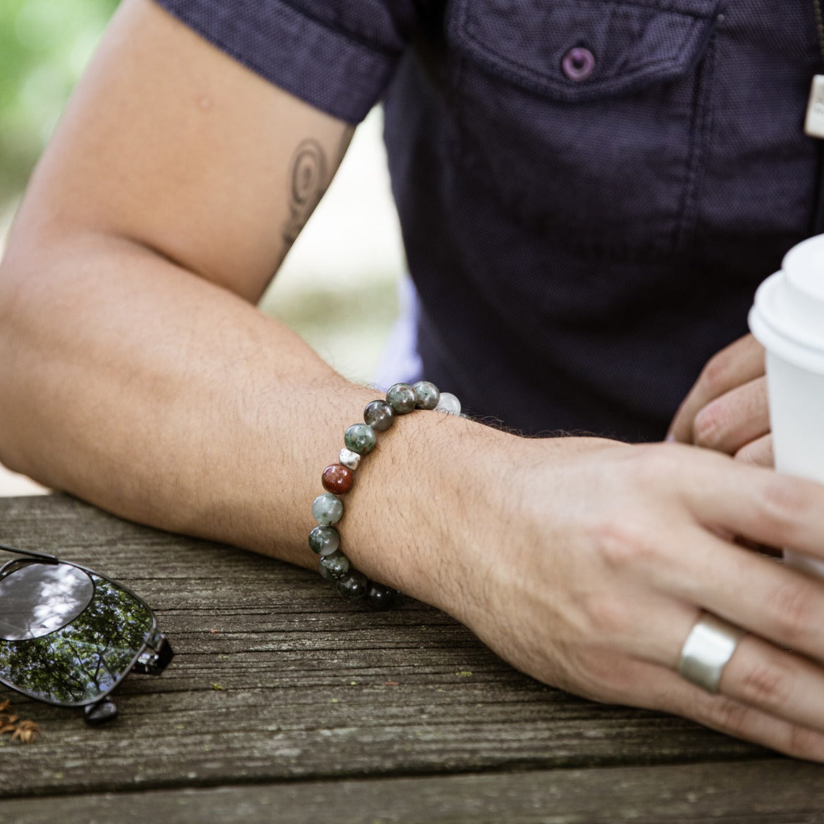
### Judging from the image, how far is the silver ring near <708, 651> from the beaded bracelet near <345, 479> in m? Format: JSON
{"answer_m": 0.132}

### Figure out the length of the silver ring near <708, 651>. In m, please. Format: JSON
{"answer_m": 0.019}

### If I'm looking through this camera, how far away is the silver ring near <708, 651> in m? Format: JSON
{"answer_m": 0.384}

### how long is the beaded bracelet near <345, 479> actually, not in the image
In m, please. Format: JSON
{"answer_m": 0.068}

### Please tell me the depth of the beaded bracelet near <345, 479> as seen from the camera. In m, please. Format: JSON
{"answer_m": 0.451}

